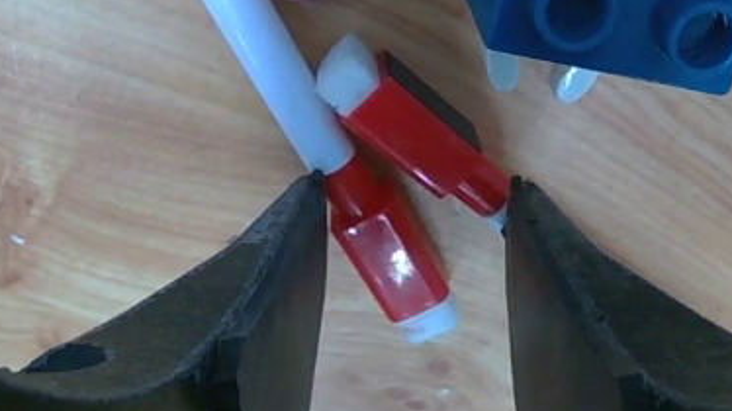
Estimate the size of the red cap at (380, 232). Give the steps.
Real size ≈ 3.1 cm
Edges: (342, 169), (427, 310)
Size in pixels = √((427 − 342)² + (310 − 169)²) = 165 px
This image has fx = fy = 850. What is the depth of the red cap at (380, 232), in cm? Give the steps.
Distance = focal length × real size ÷ size in pixels = 850 × 3.1 ÷ 165 = 16.0 cm
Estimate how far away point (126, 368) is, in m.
0.070
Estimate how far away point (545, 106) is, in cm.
15.6
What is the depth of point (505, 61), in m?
0.149
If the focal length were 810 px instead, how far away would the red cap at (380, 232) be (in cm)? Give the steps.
Distance = focal length × real size ÷ size in pixels = 810 × 3.1 ÷ 165 = 15.2 cm
